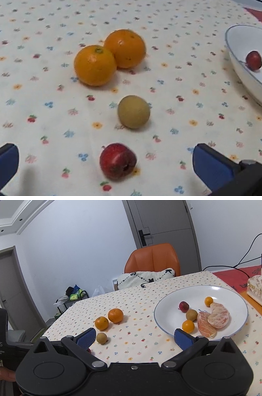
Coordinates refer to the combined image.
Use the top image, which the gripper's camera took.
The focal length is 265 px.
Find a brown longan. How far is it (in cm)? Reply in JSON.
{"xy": [133, 111], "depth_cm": 20.6}
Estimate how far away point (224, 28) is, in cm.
43.5
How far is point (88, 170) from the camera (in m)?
0.179
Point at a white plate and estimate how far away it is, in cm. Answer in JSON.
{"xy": [240, 38], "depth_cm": 34.1}
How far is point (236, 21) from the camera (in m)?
0.482
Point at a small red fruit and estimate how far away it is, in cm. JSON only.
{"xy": [118, 161], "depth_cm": 16.7}
